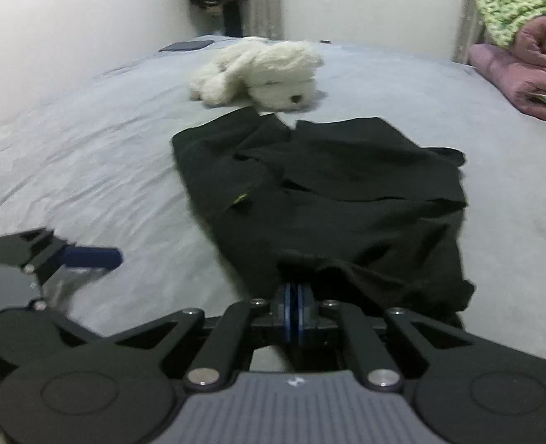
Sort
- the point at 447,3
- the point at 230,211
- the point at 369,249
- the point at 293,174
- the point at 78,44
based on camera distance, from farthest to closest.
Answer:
the point at 447,3, the point at 78,44, the point at 293,174, the point at 230,211, the point at 369,249

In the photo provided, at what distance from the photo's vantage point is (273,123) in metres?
0.339

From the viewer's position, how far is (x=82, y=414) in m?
0.040

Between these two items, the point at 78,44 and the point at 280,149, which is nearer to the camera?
the point at 280,149

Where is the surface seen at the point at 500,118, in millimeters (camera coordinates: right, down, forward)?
(468, -213, 477)

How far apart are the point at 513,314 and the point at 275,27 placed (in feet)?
8.252

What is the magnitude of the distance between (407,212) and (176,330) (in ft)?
0.663

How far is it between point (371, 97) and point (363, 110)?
8.9 centimetres

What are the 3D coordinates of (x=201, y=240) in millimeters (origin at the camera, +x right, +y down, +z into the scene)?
(-59, 15, 245)

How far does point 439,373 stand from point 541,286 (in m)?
0.225

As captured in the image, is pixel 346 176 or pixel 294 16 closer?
pixel 346 176

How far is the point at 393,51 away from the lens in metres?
1.061

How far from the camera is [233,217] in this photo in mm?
215

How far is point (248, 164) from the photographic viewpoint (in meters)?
0.269

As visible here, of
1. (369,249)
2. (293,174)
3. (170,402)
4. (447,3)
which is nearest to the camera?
(170,402)

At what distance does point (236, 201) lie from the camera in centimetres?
22.1

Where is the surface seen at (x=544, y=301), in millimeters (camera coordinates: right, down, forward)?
(211, 66, 163)

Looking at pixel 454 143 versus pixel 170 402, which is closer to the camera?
pixel 170 402

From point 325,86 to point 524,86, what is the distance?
20.37 inches

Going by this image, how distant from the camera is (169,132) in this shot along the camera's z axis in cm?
42.3

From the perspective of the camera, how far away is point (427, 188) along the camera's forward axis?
0.823 feet

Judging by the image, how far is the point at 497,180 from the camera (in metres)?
0.297

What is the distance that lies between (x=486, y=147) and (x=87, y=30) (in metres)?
1.916
